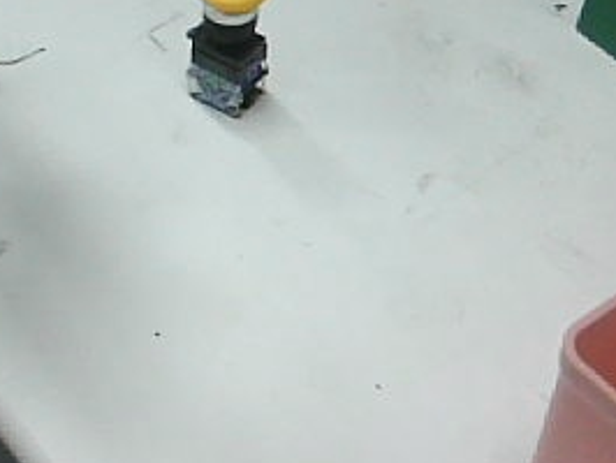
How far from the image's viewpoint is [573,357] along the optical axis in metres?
0.421

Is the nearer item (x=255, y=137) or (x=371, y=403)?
(x=371, y=403)

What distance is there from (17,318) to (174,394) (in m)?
0.086

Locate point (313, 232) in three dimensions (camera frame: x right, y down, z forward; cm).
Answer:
(0.3, 0.1, 58.4)

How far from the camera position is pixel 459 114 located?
0.649 meters

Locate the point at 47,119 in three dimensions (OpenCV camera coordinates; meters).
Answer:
(-0.142, -0.061, 0.618)

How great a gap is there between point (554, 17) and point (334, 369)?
0.293 m

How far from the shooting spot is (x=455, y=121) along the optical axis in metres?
0.646

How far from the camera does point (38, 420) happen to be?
497 mm

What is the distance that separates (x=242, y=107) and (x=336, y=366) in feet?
0.571

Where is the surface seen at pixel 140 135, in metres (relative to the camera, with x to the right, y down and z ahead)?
(-0.091, -0.052, 0.617)

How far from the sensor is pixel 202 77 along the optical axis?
625 millimetres

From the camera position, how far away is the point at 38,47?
2.146 feet

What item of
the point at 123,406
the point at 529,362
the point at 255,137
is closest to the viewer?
the point at 123,406

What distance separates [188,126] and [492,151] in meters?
0.165

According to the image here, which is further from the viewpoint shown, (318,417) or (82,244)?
(82,244)

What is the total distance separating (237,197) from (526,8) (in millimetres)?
235

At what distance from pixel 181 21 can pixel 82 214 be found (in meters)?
0.158

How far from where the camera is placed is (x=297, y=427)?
508mm

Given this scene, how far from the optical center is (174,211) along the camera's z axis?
585mm

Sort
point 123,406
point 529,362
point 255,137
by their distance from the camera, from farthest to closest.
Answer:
point 255,137
point 529,362
point 123,406

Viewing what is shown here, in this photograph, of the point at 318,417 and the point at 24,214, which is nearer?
the point at 318,417

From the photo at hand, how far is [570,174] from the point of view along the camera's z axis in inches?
24.60
